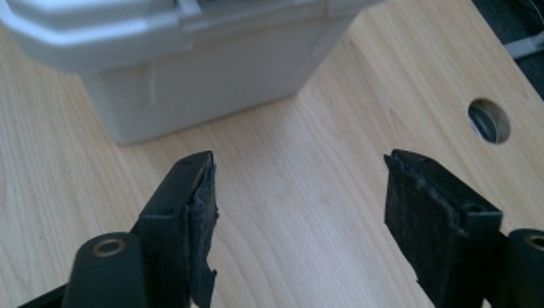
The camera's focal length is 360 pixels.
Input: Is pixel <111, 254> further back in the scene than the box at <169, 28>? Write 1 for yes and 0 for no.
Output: 0
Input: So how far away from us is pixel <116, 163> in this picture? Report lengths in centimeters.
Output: 24.0cm
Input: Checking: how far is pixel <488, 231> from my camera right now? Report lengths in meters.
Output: 0.069m
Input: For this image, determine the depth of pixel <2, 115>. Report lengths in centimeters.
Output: 23.0cm
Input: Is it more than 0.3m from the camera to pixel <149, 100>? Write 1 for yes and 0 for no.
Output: 0
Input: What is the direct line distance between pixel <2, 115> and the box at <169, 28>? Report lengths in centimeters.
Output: 16.5cm
